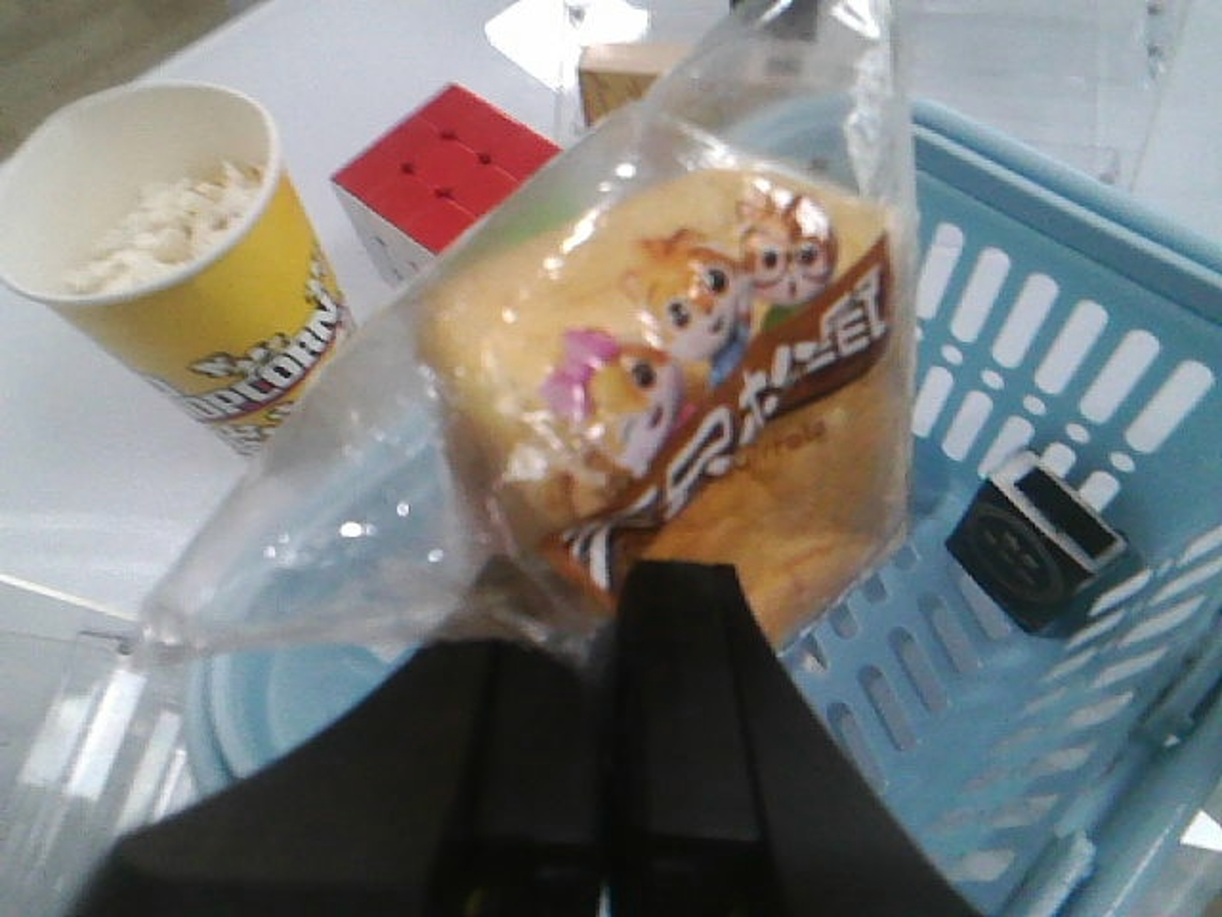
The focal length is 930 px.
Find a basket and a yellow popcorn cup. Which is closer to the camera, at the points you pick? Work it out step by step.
Basket: pixel (1045, 765), depth ≈ 28.1 cm
Yellow popcorn cup: pixel (231, 329), depth ≈ 38.9 cm
Depths: 28.1 < 38.9
Answer: basket
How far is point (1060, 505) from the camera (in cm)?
36.6
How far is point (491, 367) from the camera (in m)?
0.108
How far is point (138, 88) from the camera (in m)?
0.396
